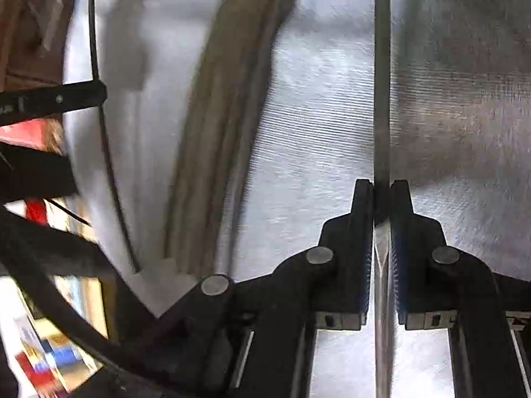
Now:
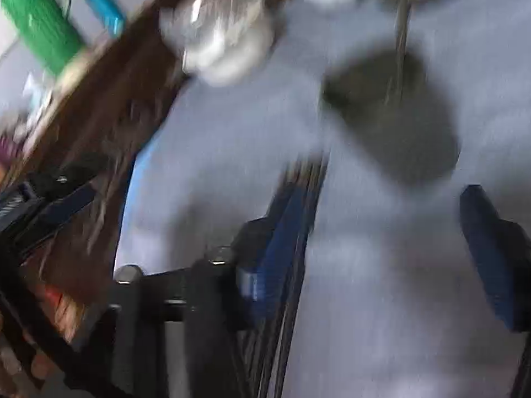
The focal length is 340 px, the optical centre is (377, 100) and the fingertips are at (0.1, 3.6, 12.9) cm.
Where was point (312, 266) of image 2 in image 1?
[277, 68]
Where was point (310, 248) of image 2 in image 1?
[280, 41]
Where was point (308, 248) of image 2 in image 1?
[278, 41]
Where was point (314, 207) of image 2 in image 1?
out of view
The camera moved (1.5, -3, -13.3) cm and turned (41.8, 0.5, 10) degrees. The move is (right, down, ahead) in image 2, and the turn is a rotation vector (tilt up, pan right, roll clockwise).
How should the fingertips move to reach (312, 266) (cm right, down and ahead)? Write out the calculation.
Same point in image 1: (277, 68)
Lens distortion: too large to triangulate
Estimated depth ~ 26.0 cm
Right of the camera ~ -5.5 cm
Down from the camera ~ 14.1 cm
Offset = (right, down, depth) - fingertips = (-5.5, 14.1, 26.0) - (0.1, 3.6, 12.9) = (-5.6, 10.5, 13.1) cm
Between the fingers? no
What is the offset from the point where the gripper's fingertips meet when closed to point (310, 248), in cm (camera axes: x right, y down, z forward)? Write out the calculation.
Same point in image 1: (280, 41)
Lens distortion: too large to triangulate
Estimated depth ~ 27.3 cm
Right of the camera ~ -5.9 cm
Down from the camera ~ 13.0 cm
Offset = (right, down, depth) - fingertips = (-5.9, 13.0, 27.3) - (0.1, 3.6, 12.9) = (-6.0, 9.4, 14.4) cm
Between the fingers? no
